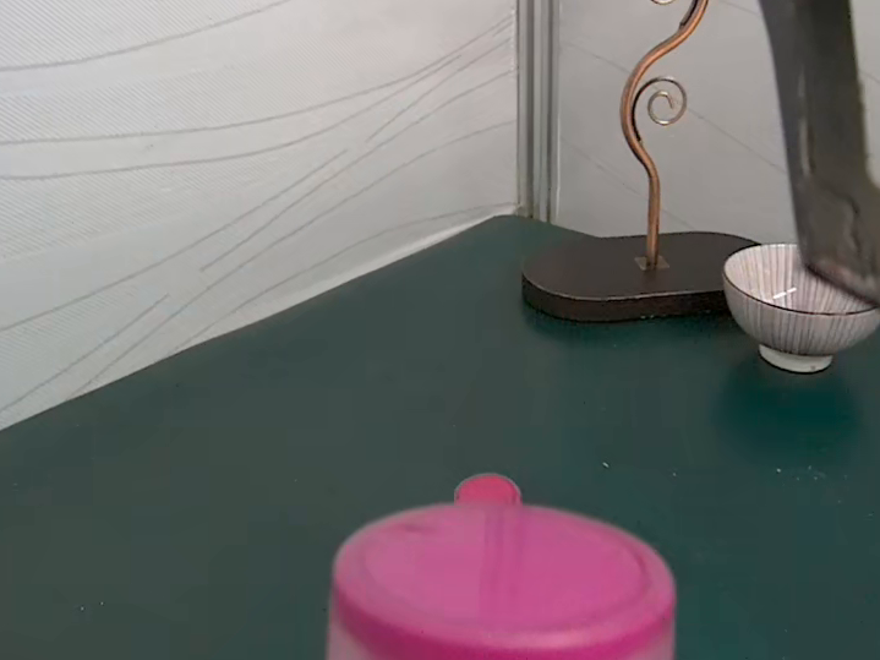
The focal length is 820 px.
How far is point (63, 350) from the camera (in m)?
0.543
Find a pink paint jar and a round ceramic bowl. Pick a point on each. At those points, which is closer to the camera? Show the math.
Pink paint jar: at (502, 611), depth ≈ 7.3 cm
Round ceramic bowl: at (804, 316), depth ≈ 53.0 cm
Comparison: 7.3 < 53.0
Answer: pink paint jar
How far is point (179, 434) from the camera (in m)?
0.512
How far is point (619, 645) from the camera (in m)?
0.072
